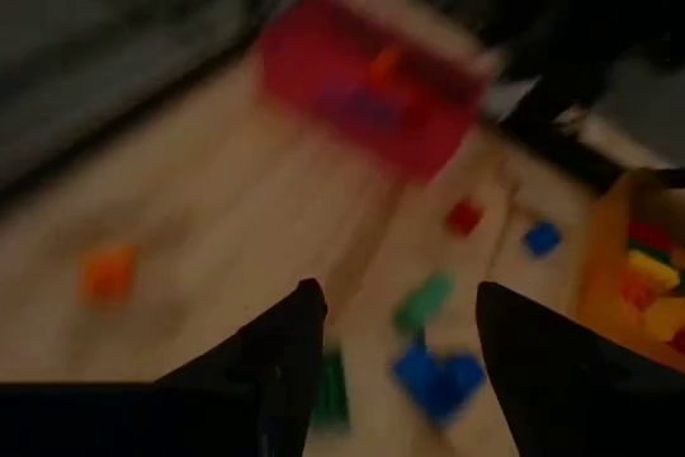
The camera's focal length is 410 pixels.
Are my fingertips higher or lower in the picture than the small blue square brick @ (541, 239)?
lower
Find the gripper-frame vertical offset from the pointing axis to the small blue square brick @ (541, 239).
0.116 meters down
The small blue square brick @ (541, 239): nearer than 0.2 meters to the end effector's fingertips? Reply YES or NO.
NO
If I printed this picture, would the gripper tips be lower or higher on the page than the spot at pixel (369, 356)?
higher
